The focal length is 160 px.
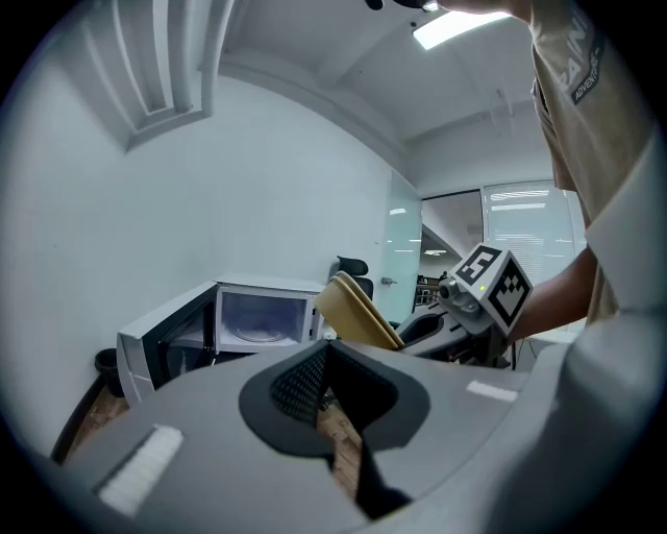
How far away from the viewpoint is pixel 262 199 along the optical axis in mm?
1013

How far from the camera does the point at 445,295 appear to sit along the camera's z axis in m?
0.185

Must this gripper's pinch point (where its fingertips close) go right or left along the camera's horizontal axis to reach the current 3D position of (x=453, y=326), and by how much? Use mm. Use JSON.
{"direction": "right", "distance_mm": 136}

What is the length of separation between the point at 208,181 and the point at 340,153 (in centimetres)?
118.4

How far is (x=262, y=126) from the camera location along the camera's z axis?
927mm

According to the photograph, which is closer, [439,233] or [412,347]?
[412,347]

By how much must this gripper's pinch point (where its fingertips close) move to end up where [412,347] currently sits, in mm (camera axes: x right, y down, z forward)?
(83, 41, 49)

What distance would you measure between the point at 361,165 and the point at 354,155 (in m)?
0.121

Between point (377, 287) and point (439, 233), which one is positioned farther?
point (439, 233)

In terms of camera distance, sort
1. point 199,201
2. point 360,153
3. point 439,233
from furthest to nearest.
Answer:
1. point 439,233
2. point 360,153
3. point 199,201

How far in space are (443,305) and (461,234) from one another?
219.55 inches

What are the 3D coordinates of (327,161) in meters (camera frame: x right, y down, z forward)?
(-0.048, -0.967, 1.286)

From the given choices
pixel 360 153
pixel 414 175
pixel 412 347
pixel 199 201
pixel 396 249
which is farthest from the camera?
pixel 414 175

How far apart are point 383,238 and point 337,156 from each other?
3.282 feet

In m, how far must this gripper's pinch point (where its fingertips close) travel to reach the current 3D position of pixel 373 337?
0.089

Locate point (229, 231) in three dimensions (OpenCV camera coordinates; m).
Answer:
(-0.676, -0.232, 0.912)

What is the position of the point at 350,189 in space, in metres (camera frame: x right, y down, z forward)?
(0.175, -0.761, 1.454)

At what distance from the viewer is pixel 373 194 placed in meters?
1.642

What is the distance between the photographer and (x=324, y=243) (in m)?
1.331

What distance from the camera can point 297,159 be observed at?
1.126 metres

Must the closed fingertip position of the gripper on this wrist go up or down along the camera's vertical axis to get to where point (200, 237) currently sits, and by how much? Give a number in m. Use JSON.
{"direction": "up", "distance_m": 0.236}

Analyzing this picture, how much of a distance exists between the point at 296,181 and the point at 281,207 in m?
0.249

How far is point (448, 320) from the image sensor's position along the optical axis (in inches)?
6.58

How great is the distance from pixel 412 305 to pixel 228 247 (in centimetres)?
231.6

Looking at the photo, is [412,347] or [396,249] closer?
[412,347]

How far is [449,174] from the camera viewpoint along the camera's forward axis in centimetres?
183.7

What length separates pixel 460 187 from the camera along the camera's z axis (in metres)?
1.737
